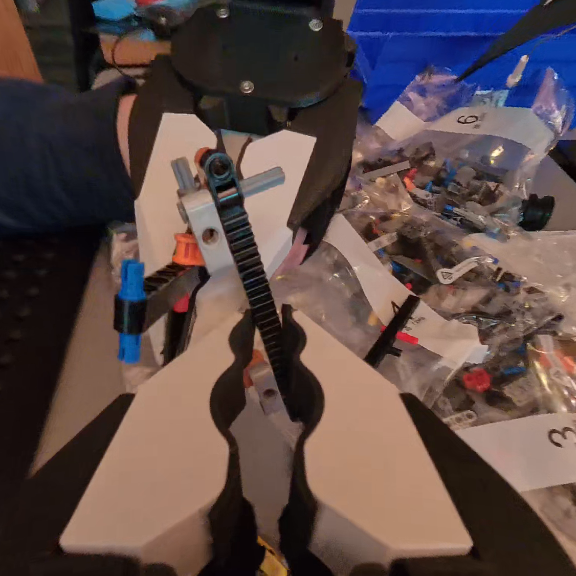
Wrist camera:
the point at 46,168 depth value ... 32.3 cm
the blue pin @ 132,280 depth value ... 9.0 cm
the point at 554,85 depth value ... 46.7 cm
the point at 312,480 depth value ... 6.9 cm
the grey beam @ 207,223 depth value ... 11.5 cm
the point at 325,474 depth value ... 7.1 cm
